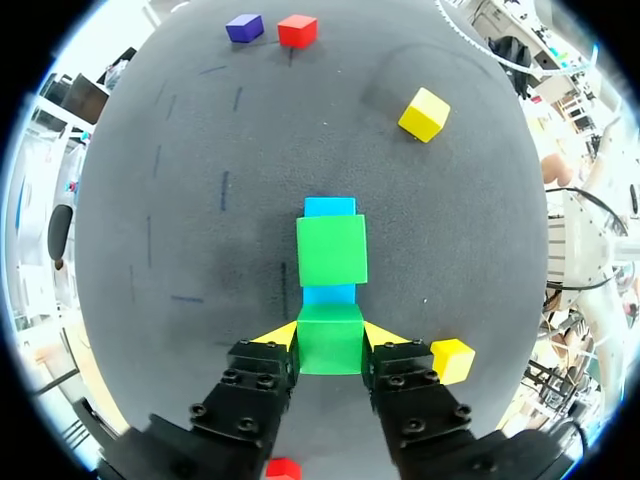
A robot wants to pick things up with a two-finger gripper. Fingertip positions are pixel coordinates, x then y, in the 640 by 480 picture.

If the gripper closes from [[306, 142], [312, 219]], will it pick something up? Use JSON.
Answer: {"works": false, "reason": "finger_hits_object"}

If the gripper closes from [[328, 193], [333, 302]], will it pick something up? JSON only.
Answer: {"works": true}

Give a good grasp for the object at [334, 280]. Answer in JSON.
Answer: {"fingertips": [[282, 253], [372, 244]]}

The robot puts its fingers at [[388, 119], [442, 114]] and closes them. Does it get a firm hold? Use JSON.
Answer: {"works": true}

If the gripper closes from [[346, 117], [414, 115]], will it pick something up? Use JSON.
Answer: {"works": false, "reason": "finger_hits_object"}

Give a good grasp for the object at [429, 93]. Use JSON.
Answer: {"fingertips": [[393, 103], [444, 137]]}

